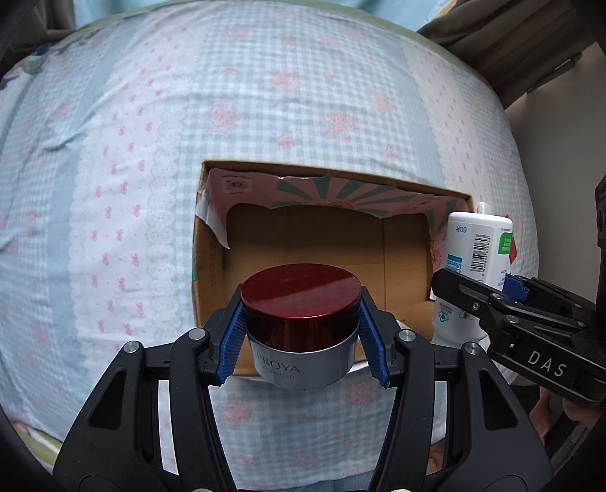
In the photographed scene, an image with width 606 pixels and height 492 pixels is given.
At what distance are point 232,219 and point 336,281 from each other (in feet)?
0.61

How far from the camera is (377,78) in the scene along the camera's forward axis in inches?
13.82

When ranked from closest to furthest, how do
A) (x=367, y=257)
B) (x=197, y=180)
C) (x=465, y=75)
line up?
(x=197, y=180) < (x=367, y=257) < (x=465, y=75)

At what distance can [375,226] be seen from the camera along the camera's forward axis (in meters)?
0.31

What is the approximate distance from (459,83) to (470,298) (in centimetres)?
64.6

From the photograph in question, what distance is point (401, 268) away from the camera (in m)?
0.31

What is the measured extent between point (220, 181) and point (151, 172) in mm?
132

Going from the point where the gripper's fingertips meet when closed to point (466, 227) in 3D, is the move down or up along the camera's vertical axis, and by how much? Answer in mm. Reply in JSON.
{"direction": "up", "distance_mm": 38}

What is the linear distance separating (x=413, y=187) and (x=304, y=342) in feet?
0.68

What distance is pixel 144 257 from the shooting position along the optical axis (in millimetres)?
232

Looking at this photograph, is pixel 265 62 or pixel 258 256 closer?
pixel 258 256

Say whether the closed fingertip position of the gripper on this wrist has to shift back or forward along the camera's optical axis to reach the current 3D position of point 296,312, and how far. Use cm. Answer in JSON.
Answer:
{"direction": "back", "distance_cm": 4.8}

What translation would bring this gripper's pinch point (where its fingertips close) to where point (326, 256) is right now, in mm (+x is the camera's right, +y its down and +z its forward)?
(28, -5, 156)

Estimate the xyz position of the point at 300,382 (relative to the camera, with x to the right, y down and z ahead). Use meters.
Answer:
(-0.001, 0.064, 0.084)

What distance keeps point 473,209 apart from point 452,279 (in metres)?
0.19

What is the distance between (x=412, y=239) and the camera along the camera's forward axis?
0.32 m

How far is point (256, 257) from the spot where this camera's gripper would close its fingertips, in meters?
0.14

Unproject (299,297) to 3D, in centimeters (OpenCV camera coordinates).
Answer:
(-0.2, 2.7, 9.2)

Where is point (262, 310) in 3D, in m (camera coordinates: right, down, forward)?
(-0.015, 0.030, 0.084)

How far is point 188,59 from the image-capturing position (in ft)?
0.89

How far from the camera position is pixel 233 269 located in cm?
25.4

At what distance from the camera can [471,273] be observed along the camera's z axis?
13.9 centimetres

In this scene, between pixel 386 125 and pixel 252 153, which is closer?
pixel 252 153

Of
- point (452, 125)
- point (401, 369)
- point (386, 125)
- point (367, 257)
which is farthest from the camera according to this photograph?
point (452, 125)

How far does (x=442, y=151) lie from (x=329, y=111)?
0.23 metres

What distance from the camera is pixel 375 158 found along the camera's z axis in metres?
0.32

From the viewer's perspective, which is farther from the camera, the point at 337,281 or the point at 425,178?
the point at 425,178
